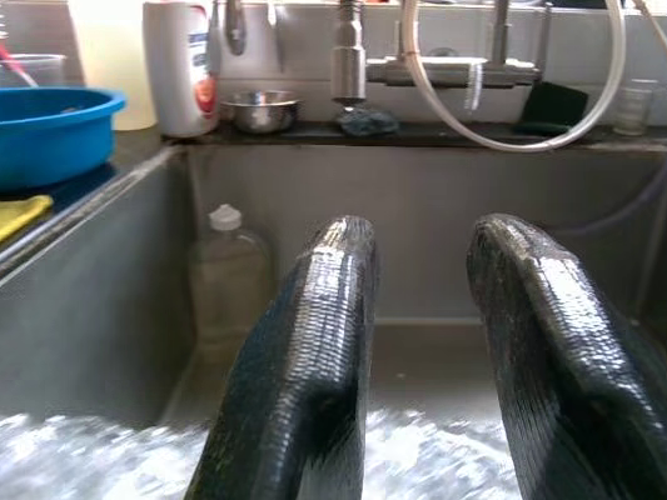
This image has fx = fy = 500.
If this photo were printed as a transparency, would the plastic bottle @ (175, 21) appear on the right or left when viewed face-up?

left

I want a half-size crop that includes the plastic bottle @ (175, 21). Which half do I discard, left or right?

right

